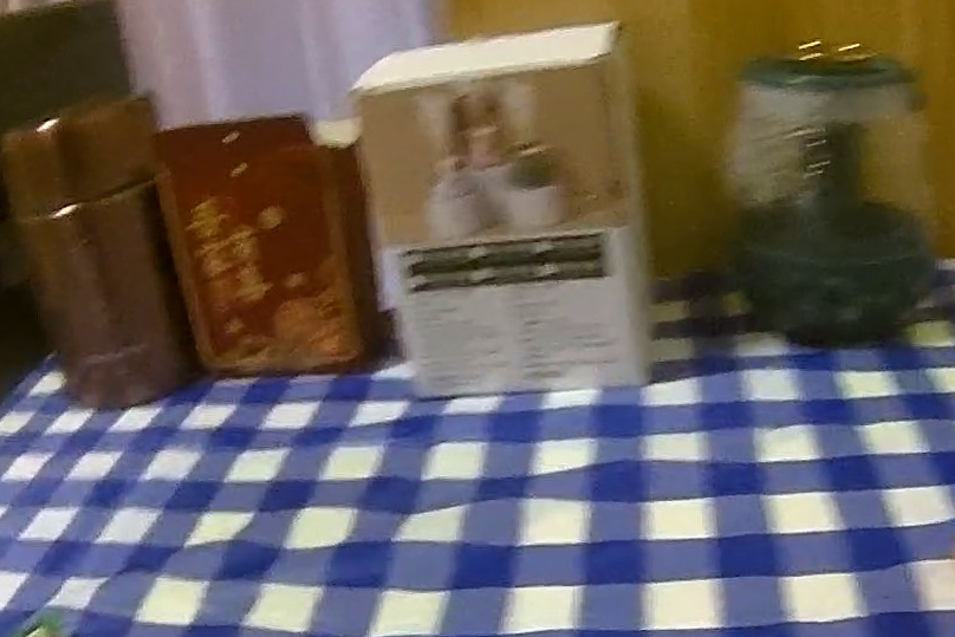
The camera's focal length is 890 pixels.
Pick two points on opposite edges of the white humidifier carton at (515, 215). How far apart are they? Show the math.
Physical span ≈ 14.1 cm
Endpoints: (376, 233), (641, 200)
Span in pixels = √((641 - 376)² + (233 - 200)²) = 267 px
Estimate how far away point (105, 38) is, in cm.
81.8
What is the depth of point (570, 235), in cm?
44.5
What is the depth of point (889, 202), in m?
0.45
